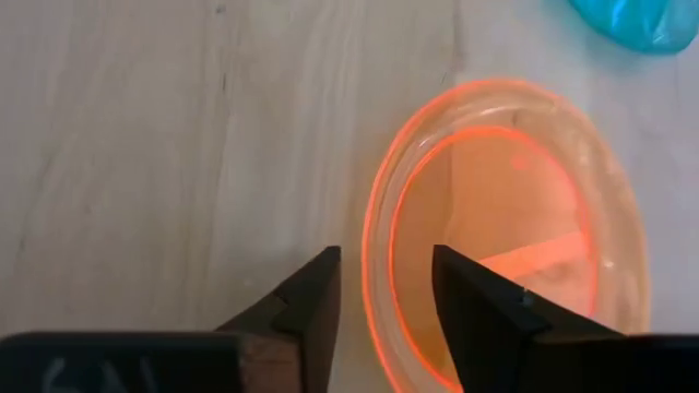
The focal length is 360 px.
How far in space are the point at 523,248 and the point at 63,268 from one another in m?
0.175

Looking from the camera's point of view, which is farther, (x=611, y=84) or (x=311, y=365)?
(x=611, y=84)

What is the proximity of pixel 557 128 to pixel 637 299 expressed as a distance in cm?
10.6

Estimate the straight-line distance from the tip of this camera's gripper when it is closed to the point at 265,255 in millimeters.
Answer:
40

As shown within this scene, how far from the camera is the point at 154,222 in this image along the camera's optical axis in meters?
0.107

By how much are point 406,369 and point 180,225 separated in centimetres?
9.7

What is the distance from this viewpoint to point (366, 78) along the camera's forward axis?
143mm

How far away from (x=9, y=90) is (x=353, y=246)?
0.112 metres

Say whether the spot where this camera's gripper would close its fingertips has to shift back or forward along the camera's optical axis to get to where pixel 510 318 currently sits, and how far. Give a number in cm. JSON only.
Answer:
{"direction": "back", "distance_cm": 4.6}

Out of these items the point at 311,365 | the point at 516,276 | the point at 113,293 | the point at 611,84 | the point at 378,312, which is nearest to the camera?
the point at 311,365

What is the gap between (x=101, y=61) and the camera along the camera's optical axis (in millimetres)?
107

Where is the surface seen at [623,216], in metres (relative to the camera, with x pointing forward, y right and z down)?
(0.197, 0.154, 0.010)

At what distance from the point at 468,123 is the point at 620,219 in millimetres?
114

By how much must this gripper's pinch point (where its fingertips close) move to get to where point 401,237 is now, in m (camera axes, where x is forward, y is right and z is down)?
(0.030, 0.010, -0.003)

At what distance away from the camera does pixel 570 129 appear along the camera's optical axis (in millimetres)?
188

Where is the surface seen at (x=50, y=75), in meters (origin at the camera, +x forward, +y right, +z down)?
(0.101, -0.087, -0.036)

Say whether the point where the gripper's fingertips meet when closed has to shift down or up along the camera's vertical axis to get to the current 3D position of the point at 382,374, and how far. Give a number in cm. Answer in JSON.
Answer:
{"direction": "down", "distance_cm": 4.7}

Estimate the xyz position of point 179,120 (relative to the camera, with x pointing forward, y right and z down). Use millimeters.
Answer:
(113, -55, -25)

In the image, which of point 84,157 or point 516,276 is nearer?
point 84,157

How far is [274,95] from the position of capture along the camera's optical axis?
0.127 metres

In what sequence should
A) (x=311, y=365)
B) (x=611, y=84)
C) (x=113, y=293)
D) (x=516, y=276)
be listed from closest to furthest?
1. (x=311, y=365)
2. (x=113, y=293)
3. (x=516, y=276)
4. (x=611, y=84)

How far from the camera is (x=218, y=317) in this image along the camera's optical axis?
0.111 m

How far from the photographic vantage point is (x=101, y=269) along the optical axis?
3.95 inches

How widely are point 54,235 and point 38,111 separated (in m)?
0.035

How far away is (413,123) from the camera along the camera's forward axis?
149 mm

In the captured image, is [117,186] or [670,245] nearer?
[117,186]

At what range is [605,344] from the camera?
4.2 centimetres
